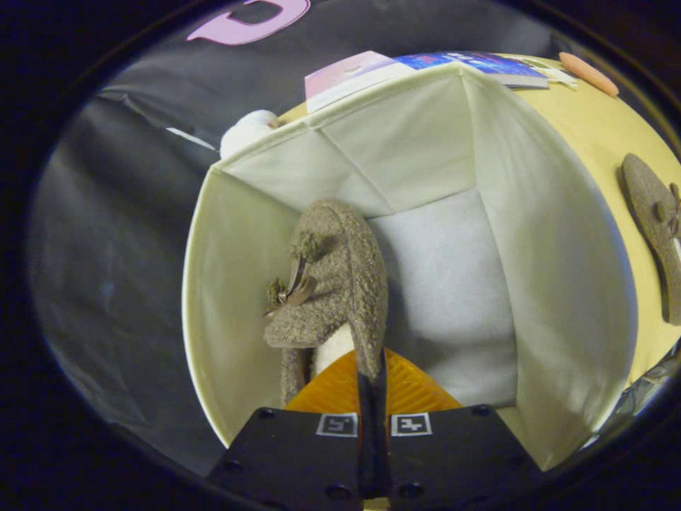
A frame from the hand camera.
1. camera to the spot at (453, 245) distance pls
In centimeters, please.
19.3 cm
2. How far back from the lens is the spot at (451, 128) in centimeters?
12.3 cm
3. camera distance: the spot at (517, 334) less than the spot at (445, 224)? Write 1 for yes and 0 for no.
1
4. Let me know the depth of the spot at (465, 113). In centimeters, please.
10.8 cm
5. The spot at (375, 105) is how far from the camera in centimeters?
10.7 cm
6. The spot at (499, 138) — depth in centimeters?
9.1 cm
